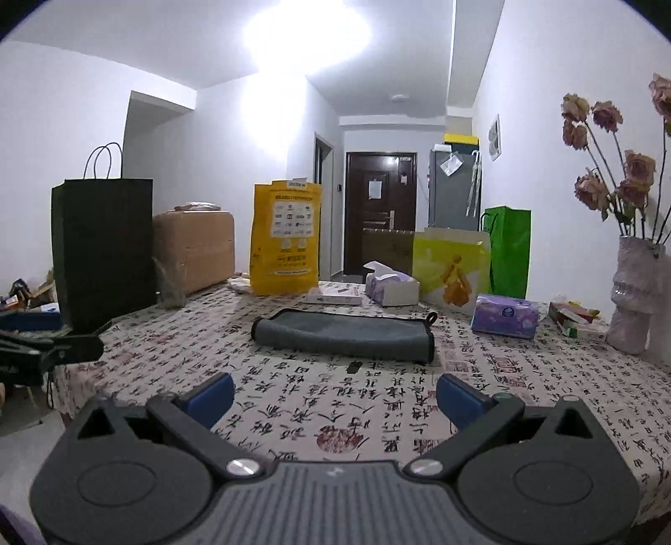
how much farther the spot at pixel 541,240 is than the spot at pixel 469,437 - 1.20m
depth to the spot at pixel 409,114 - 4.12m
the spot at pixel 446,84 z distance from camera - 2.90m
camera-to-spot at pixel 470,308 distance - 0.68m
